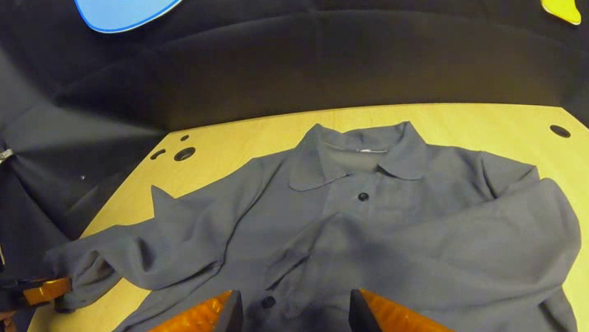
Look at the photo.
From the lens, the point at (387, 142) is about 0.415 metres away.
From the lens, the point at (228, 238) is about 0.311 metres away.
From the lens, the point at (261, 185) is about 0.395 metres away.
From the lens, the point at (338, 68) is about 0.464 metres away.
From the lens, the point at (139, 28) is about 0.375 metres away.
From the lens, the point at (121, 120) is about 0.546 metres away.
